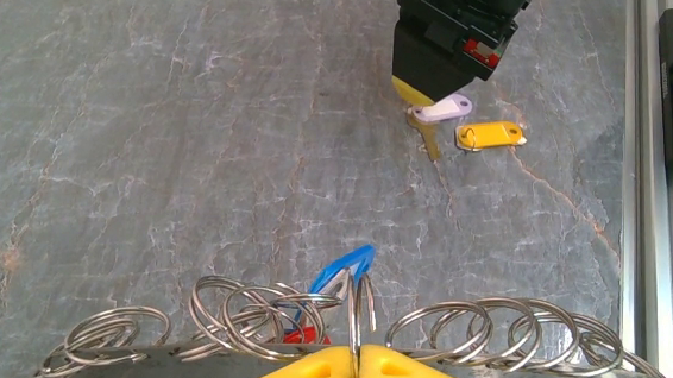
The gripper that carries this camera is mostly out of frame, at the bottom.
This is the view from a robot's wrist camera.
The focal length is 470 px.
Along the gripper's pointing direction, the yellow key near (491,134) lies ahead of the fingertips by 10.4 inches.
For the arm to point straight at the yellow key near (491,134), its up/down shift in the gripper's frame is 1.5 inches down.
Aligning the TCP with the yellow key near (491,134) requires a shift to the right.
